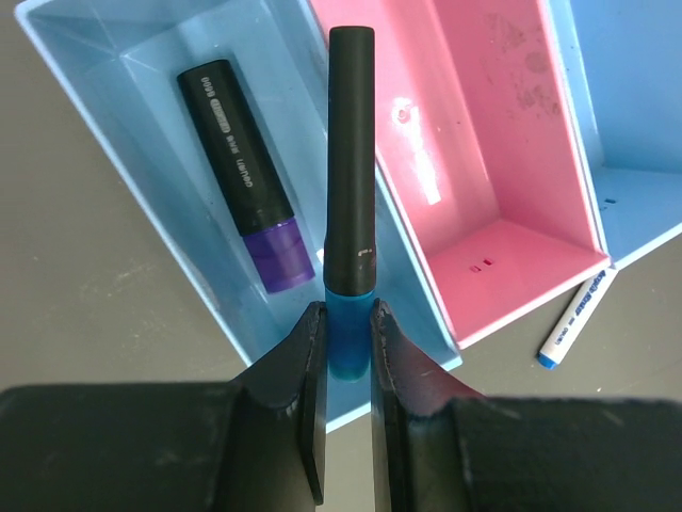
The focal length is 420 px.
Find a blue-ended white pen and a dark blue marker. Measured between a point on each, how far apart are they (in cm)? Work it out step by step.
Blue-ended white pen: pixel (583, 304), depth ≈ 26.4 cm
Dark blue marker: pixel (348, 242), depth ≈ 11.9 cm
Offset across the image ≈ 15.5 cm
Depth offset = 26.4 - 11.9 = 14.5 cm
Distance = sqrt(offset across the image^2 + depth offset^2) = sqrt(15.5^2 + 14.5^2) = 21.2 cm
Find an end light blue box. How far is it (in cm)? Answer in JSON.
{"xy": [117, 53], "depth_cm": 17.0}
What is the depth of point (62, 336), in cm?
20.3
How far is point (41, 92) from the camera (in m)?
0.173
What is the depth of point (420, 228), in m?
0.227
